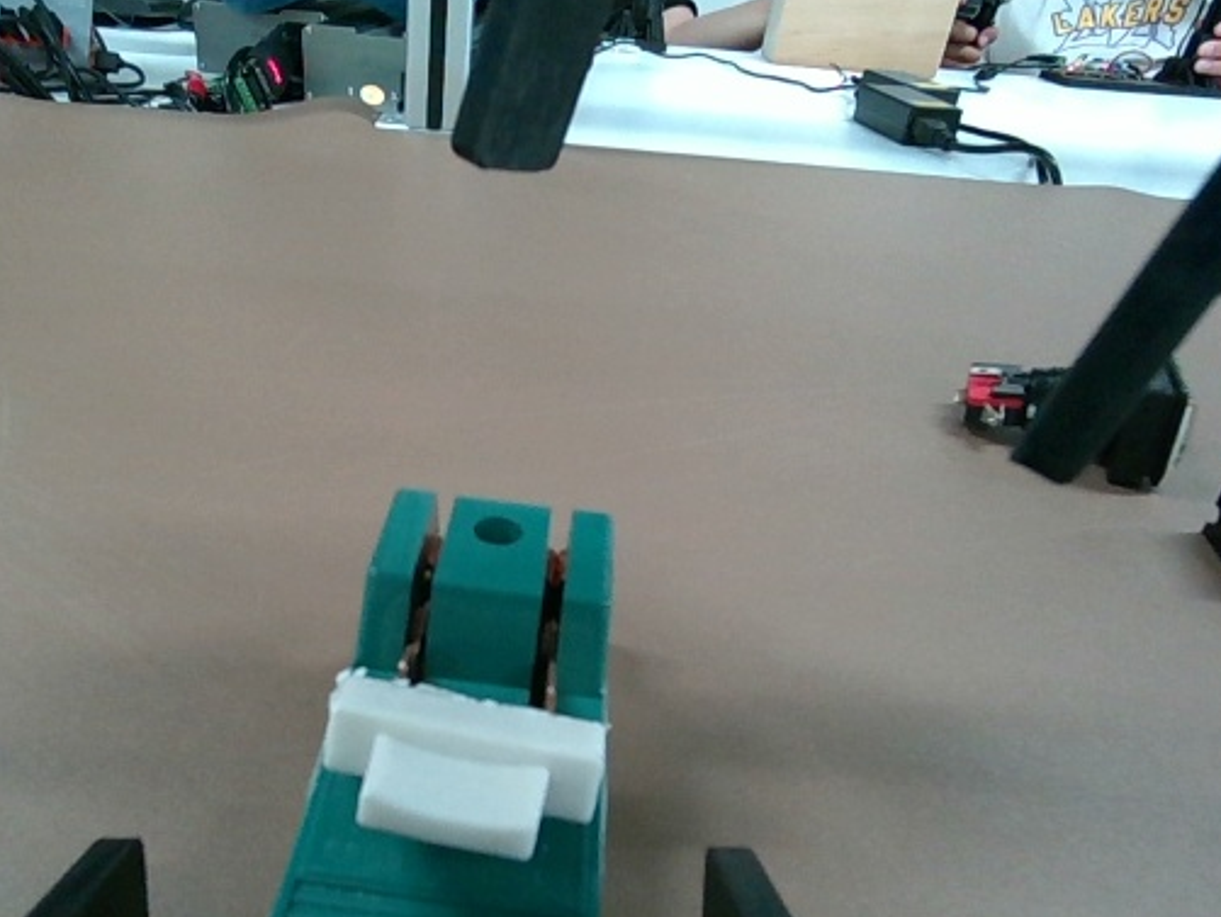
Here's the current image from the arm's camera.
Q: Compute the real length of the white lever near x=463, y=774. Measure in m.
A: Around 0.023 m, longest side.
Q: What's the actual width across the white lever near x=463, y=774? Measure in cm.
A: 1.1 cm or so.
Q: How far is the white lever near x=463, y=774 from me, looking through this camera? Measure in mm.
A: Estimated at 122 mm.
